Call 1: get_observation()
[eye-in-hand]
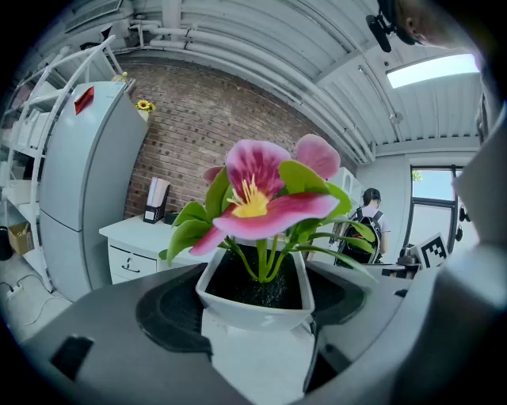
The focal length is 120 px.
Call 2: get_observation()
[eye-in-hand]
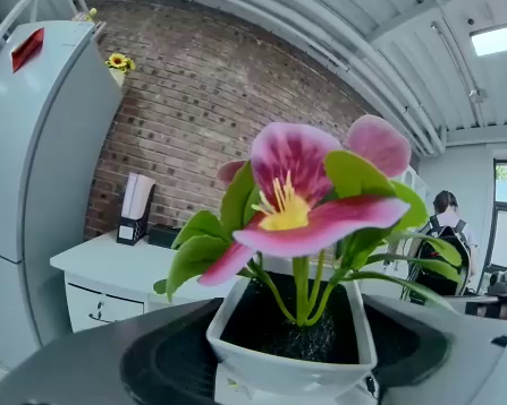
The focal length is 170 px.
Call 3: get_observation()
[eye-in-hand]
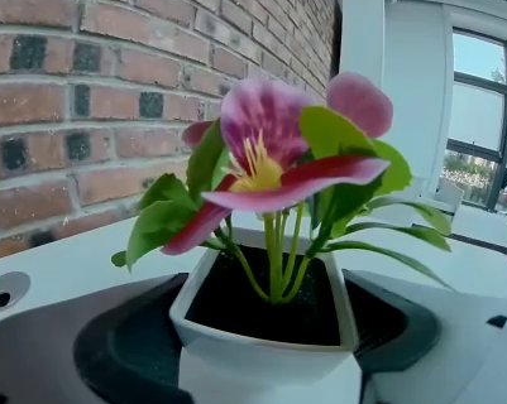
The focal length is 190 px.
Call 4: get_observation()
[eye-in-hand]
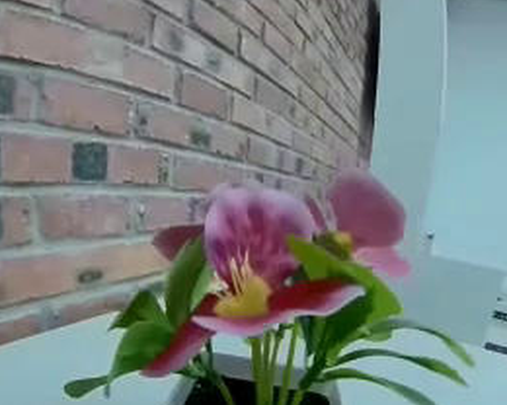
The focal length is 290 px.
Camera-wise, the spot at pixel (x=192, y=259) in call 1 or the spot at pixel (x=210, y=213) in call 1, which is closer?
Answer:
The spot at pixel (x=210, y=213) in call 1.
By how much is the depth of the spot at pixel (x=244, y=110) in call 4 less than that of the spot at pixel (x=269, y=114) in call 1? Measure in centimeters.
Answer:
75 centimetres.
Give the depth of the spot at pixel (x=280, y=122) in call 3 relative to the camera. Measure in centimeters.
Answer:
About 7 centimetres.
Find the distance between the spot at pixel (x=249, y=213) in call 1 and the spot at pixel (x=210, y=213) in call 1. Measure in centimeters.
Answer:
About 3 centimetres.
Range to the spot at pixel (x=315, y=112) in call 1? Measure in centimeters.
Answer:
About 139 centimetres.
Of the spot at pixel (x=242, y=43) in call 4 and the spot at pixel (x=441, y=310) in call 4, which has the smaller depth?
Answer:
The spot at pixel (x=242, y=43) in call 4.
